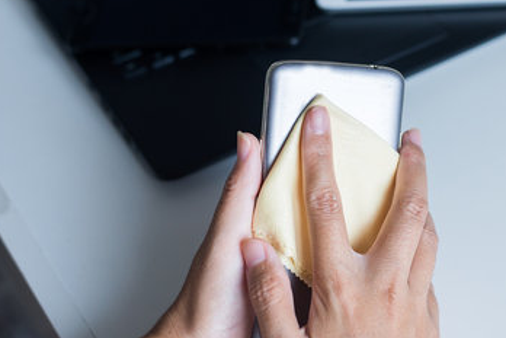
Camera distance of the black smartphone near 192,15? 81 cm
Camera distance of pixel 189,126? 75 cm
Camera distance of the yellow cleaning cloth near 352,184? 64 cm
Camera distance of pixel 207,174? 74 cm
